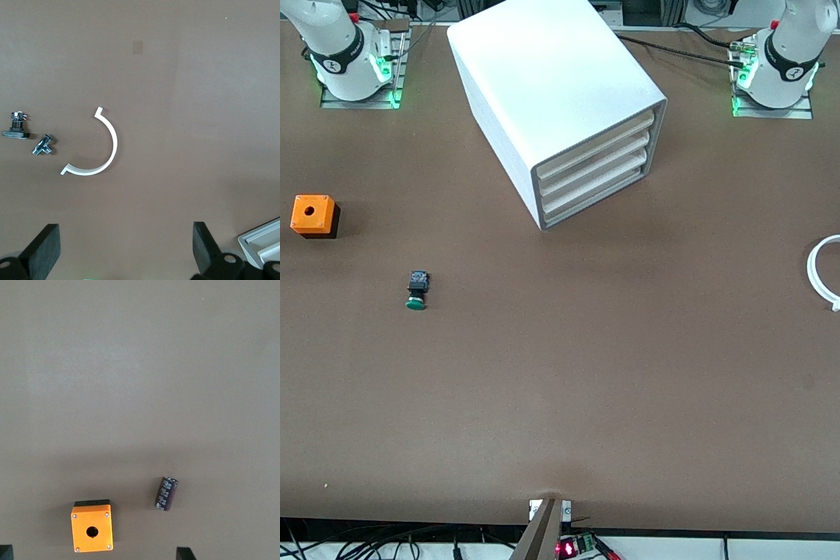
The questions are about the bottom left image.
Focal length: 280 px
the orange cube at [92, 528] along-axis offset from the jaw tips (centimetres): 34.8
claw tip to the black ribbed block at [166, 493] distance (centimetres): 39.1
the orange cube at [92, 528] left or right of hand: left
